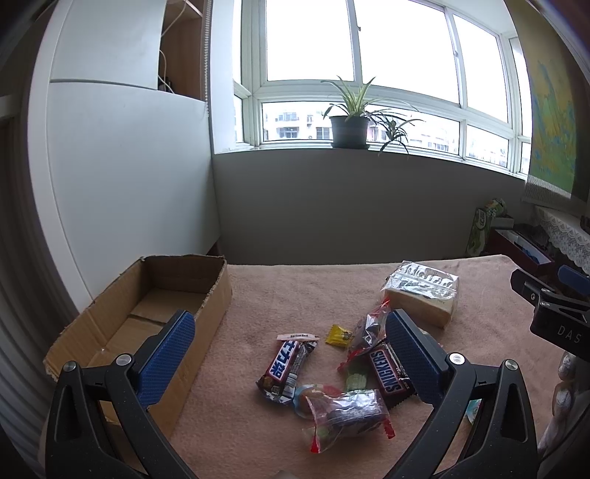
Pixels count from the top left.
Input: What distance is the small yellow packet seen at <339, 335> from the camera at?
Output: I'd say 25.2 cm.
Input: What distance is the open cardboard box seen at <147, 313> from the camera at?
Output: I'd say 28.0 cm.
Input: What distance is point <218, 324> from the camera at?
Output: I'd say 27.0 cm.
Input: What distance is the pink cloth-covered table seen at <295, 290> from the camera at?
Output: I'd say 34.2 cm.
